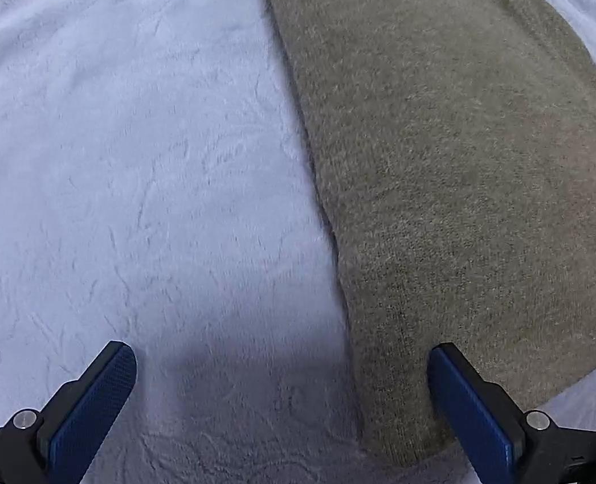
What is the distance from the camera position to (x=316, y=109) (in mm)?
129

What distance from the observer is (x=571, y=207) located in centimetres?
13.0

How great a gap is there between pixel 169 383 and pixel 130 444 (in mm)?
29

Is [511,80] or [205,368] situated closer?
[205,368]

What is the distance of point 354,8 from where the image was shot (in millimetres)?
133

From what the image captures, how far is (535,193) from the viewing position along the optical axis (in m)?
0.13

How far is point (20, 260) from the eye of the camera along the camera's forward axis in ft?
0.36

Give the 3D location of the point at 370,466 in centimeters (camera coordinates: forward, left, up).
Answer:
(10.7, -2.7, -8.2)

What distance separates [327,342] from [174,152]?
0.307 ft

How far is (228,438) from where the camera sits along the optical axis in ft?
0.34

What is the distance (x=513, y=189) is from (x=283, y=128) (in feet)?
0.33

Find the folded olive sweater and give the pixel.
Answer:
(458, 140)

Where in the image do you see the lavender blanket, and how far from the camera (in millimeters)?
(49, 140), 124 millimeters

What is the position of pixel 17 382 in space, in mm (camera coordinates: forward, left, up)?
(96, 110, -56)

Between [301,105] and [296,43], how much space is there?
29 mm

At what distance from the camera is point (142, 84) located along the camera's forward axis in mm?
138

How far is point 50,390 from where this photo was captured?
9.8 cm

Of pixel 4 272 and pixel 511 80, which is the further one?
pixel 511 80

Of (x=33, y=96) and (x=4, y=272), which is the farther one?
(x=33, y=96)
